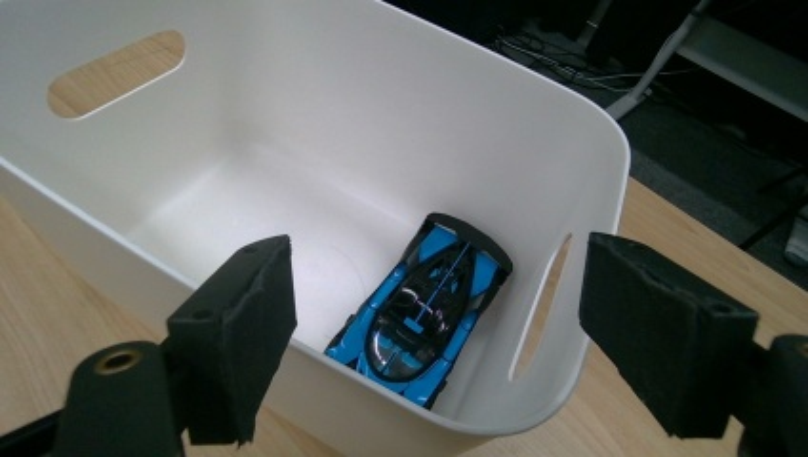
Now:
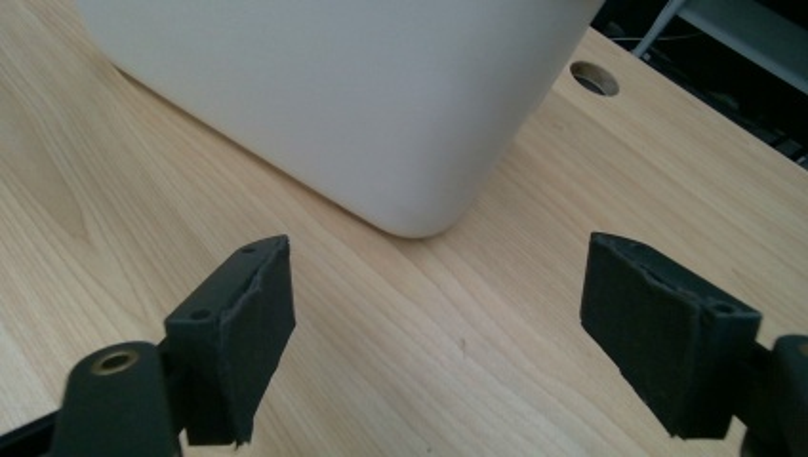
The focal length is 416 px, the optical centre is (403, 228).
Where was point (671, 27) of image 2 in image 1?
[671, 63]
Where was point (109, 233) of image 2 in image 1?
out of view
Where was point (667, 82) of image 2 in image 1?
[661, 203]
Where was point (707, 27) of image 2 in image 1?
[708, 64]
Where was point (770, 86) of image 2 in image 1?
[778, 117]
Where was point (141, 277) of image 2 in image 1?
out of view
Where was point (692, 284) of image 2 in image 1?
on the gripper
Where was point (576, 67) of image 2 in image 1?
hidden
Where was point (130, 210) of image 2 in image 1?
out of view
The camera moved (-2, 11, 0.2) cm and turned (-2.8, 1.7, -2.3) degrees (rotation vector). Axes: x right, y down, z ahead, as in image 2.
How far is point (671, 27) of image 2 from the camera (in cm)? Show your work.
Same point in image 1: (671, 63)
Lens distortion: small
With the camera's turn undone = (671, 63) rotated by (2.8, -1.7, 2.3) degrees = (666, 53)
Shift in y = 53 - 27 = 26 px
Pixels from centre = 53 - 228 = -175 px
Depth = (focal length * move down - pixels from centre * move ahead) / shift = (416 * 11 - (-175) * 0.2) / 26 = (4576 - (-35)) / 26 = 4611 / 26 = 177.3 cm
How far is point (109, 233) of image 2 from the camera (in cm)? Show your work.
Same point in image 1: out of view, so can't triangulate
Depth ≈ 19.4 cm
